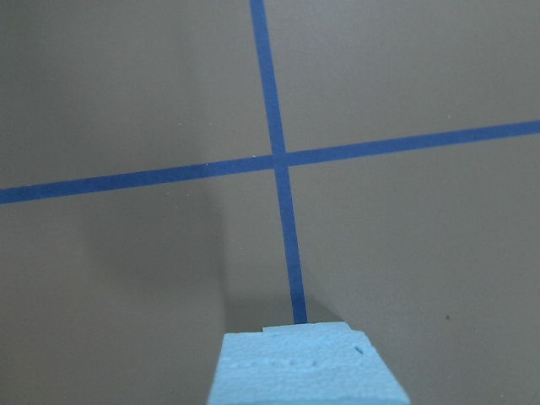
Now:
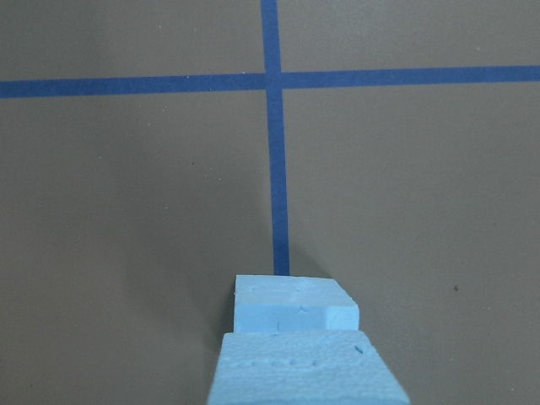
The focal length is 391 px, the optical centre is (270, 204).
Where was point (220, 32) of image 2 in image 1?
[231, 124]
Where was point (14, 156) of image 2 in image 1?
[63, 246]
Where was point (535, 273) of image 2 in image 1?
[511, 298]
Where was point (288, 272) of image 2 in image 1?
[306, 321]
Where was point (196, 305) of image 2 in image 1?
hidden
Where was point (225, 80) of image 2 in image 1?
[239, 164]
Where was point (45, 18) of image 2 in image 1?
[80, 126]
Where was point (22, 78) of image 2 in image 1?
[64, 179]
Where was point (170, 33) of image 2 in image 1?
[188, 129]
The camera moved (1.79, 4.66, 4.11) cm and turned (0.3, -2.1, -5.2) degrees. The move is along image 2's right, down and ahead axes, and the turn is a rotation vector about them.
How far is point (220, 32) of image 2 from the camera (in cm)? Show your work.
Same point in image 1: (231, 124)
Lens distortion: small
Corrected for the turn = (231, 124) rotated by (-0.3, 2.1, 5.2) degrees = (253, 124)
Parallax in y = 124 − 32 = 92 px
Pixels from centre = 124 − 204 = -80 px
Depth = (focal length × move down − pixels from centre × move ahead) / parallax = (391 × 4.66 − (-80) × 4.11) / 92 = (1822.06 − (-328.8)) / 92 = 2150.86 / 92 = 23.4 cm
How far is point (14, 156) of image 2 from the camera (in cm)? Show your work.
Same point in image 1: (63, 246)
Lens distortion: small
Corrected for the turn = (63, 246) rotated by (-0.3, 2.1, 5.2) degrees = (78, 229)
Parallax in y = 229 − 156 = 73 px
Pixels from centre = 229 − 204 = 25 px
Depth = (focal length × move down − pixels from centre × move ahead) / parallax = (391 × 4.66 − 25 × 4.11) / 73 = (1822.06 − 102.75) / 73 = 1719.31 / 73 = 23.6 cm
